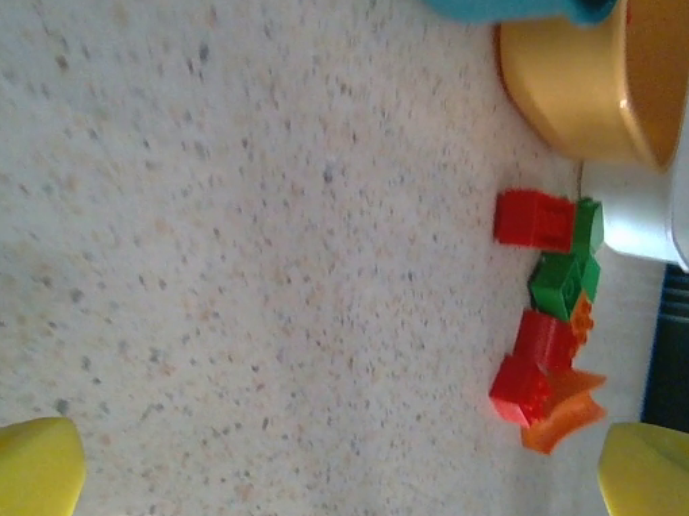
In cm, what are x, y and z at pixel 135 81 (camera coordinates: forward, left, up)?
(13.8, 5.6, 4.7)

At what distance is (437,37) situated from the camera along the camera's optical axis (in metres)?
0.241

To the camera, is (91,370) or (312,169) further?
(312,169)

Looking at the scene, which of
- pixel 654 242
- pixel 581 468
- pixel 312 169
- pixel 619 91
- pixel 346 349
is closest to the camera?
pixel 312 169

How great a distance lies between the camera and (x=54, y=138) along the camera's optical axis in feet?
0.408

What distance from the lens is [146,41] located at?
139 millimetres

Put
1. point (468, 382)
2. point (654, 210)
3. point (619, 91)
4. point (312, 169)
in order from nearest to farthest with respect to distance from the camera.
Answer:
point (312, 169)
point (619, 91)
point (468, 382)
point (654, 210)

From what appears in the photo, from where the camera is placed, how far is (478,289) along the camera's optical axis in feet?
0.983

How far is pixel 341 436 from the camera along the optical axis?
220 millimetres

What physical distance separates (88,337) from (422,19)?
0.187 metres

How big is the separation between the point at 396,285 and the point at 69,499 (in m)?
0.167

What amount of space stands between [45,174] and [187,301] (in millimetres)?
53

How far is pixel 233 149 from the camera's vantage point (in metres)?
0.164

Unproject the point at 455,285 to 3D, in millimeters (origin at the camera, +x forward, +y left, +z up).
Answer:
(279, -59, -15)

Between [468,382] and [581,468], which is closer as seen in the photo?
[468,382]

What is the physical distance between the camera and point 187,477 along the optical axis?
0.164m

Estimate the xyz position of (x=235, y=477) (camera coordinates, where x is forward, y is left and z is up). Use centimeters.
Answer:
(17.9, 3.7, -7.5)

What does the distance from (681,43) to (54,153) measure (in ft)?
1.296

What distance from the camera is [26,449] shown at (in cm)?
7.7

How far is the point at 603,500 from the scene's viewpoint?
574mm

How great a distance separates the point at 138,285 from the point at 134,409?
3.6 centimetres

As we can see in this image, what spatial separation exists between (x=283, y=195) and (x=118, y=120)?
0.201 ft
